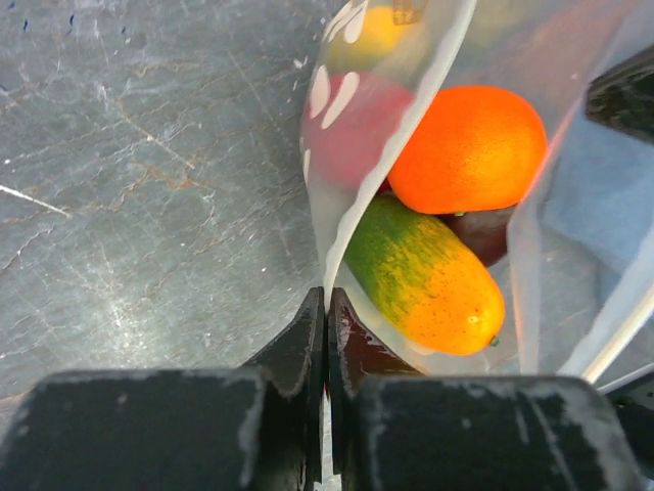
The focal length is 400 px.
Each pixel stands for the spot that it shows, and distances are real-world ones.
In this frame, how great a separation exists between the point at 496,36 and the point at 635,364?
0.383 meters

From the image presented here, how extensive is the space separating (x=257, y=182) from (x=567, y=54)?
34.0cm

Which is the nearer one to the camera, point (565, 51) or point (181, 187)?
point (181, 187)

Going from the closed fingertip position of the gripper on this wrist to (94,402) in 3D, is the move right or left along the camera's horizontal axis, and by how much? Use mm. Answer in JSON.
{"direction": "left", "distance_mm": 17}

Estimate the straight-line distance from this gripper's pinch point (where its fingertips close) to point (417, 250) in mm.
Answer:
75

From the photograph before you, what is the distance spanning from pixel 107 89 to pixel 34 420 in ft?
0.997

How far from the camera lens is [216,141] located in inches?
11.74

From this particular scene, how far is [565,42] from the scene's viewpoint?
39.5cm

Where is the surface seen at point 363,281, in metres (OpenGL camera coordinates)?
(0.017, -0.021, -0.232)

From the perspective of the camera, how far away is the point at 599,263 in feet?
1.352

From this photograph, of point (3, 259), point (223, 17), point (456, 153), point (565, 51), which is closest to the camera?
point (456, 153)

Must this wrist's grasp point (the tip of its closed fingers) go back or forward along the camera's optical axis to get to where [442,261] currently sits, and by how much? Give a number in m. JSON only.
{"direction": "forward", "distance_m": 0.051}

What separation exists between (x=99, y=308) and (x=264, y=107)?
18.9 centimetres

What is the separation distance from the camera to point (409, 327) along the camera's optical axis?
8.12 inches

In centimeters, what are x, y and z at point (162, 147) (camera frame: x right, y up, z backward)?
(-12.3, 7.0, -28.7)

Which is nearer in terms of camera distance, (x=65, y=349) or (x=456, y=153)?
(x=456, y=153)

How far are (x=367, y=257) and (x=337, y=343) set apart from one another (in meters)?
0.131

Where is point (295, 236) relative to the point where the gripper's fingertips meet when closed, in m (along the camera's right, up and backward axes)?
(-0.027, 0.026, -0.170)

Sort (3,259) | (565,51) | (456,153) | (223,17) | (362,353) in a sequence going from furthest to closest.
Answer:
(565,51) → (223,17) → (3,259) → (456,153) → (362,353)

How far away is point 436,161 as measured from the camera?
18.0 centimetres

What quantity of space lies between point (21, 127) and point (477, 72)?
1.194 ft

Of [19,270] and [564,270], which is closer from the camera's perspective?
[19,270]

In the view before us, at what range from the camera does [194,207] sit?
0.295 metres

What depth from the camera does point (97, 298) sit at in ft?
0.912

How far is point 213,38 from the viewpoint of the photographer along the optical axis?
295mm

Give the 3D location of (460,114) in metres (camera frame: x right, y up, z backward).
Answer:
(0.056, 0.058, -0.177)

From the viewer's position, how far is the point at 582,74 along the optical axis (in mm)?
403
